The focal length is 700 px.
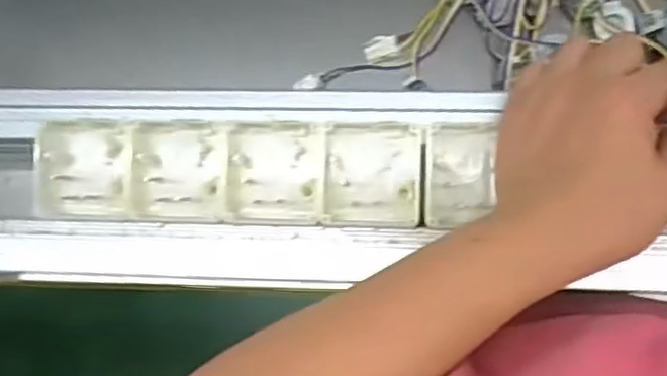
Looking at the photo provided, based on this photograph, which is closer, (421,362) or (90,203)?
(421,362)

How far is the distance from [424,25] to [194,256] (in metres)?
0.231

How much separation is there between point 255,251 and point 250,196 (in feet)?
0.094

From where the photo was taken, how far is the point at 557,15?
1.637ft

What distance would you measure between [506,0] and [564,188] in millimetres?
214

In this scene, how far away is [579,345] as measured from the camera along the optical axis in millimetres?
323

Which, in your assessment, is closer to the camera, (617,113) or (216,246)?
(617,113)

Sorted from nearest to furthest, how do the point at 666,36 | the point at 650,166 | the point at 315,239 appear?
the point at 650,166 → the point at 315,239 → the point at 666,36

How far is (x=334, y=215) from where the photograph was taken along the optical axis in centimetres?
35.7

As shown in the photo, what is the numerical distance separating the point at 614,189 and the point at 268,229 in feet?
0.556

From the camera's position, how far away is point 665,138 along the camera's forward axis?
300 millimetres

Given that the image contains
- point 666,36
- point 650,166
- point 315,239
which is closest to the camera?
point 650,166

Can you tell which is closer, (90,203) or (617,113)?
(617,113)

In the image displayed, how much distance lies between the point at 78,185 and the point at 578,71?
257 millimetres

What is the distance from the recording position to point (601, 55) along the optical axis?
31.6cm

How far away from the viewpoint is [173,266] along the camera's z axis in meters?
0.373

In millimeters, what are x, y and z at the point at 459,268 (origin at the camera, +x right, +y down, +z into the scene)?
(53, 34, 293)

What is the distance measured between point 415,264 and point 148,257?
151 mm

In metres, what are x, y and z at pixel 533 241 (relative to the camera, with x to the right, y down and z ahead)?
(0.083, 0.022, 0.289)

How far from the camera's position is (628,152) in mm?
285

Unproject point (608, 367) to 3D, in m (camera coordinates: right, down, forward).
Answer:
(0.117, 0.076, 0.294)

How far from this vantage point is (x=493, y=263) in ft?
0.953

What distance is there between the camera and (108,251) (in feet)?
1.242
